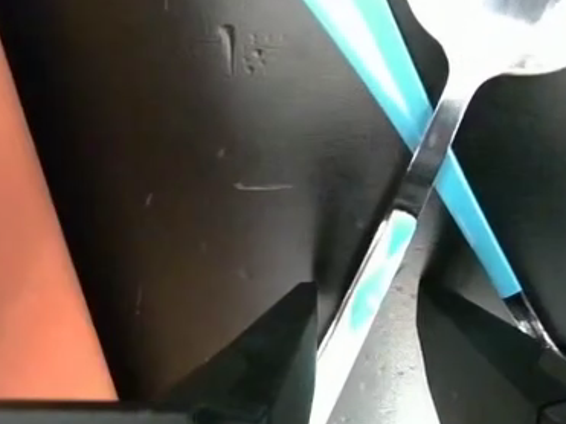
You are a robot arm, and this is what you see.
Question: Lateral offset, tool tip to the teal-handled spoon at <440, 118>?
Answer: right by 13 mm

